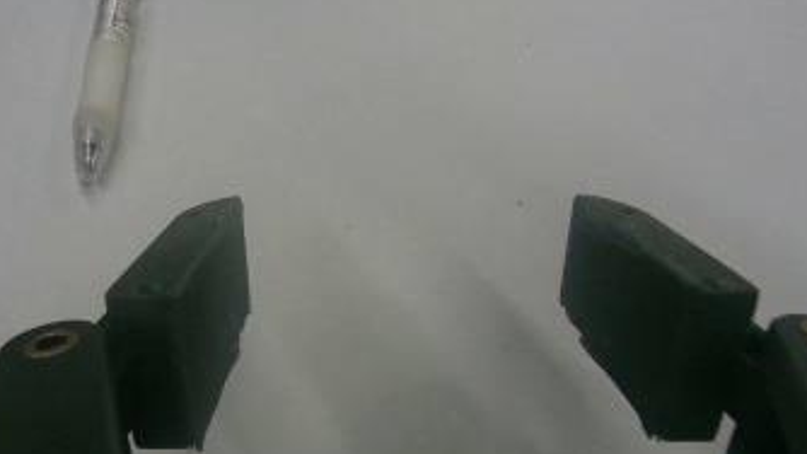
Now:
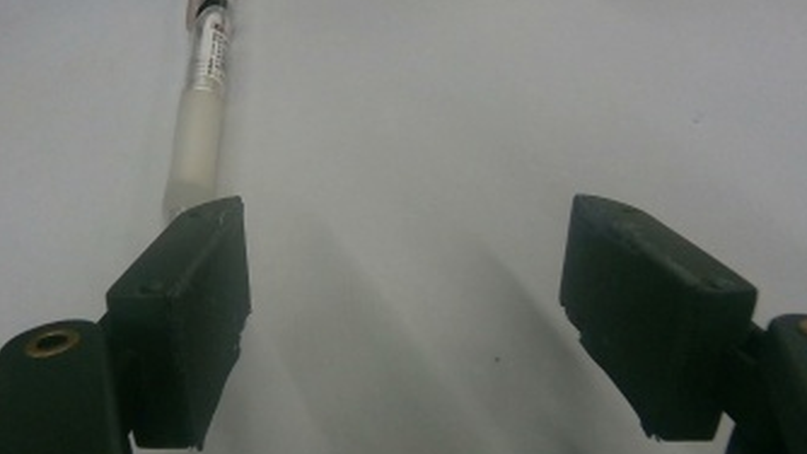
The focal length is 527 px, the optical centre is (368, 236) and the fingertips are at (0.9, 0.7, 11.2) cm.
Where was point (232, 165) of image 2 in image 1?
[138, 125]
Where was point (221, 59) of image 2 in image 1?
[125, 14]
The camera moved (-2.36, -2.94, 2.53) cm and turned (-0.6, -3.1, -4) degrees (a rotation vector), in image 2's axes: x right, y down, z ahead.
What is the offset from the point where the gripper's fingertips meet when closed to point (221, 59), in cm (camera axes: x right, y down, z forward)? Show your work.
Same point in image 1: (125, 14)
Lens distortion: small
With the camera's turn undone = (125, 14) rotated by (0.6, 3.1, 4) degrees = (174, -3)
Disparity in y = -3 - 59 = -62 px
Pixels from centre = -3 - 236 = -239 px
Depth = (focal length * move down - pixels from centre * move ahead) / disparity = (527 * (-2.94) - (-239) * 2.53) / (-62) = (-1549.38 - (-604.67)) / (-62) = -944.71 / (-62) = 15.2 cm
Right of the camera = (x - centre x) * depth / focal length = (221 - 368) * 15.2 / 527 = -4.2 cm
Down from the camera = (y - centre y) * depth / focal length = (59 - 236) * 15.2 / 527 = -5.1 cm
Offset = (right, down, depth) - fingertips = (-4.2, -5.1, 15.2) - (0.9, 0.7, 11.2) = (-5.1, -5.8, 4.0) cm
Would closing now pinch that exact spot? no
